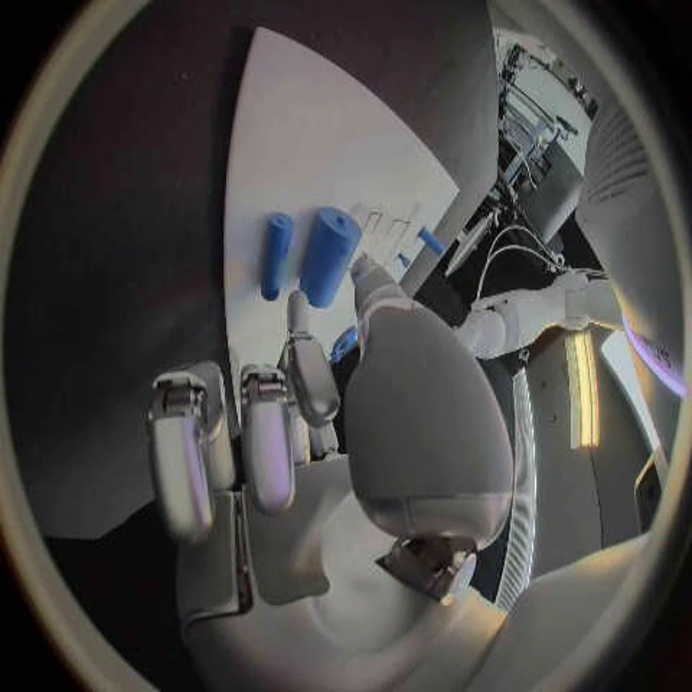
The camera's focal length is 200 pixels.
**Between the spot at [417, 251] and the spot at [212, 160], which is at greater depth?
Options: the spot at [417, 251] | the spot at [212, 160]**
the spot at [417, 251]

**How far does the camera sit from the spot at [206, 215]?
Options: 13.7 cm | 7.6 cm**
7.6 cm

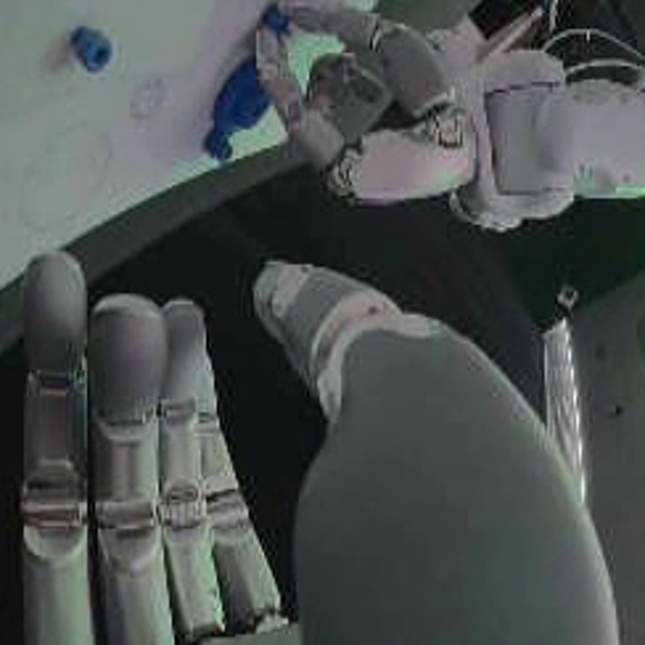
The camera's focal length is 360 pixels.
**Between the spot at [33, 157] and the spot at [151, 151], which is at greater depth?
Options: the spot at [33, 157] | the spot at [151, 151]**
the spot at [151, 151]

**How far does the camera sit from the spot at [144, 175]?
Options: 5.7 cm | 24.7 cm | 15.1 cm | 9.3 cm**
24.7 cm

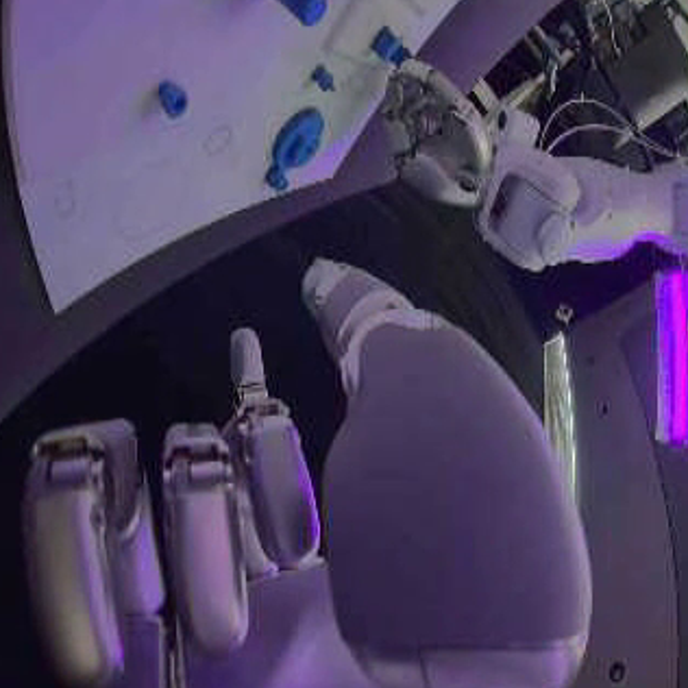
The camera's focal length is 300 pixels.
**Between the spot at [157, 166] and the spot at [355, 140], which is at greater depth?
Options: the spot at [157, 166] | the spot at [355, 140]**
the spot at [355, 140]

**How far does the camera sit from the spot at [179, 242]?
Options: 28.2 cm | 14.2 cm**
28.2 cm

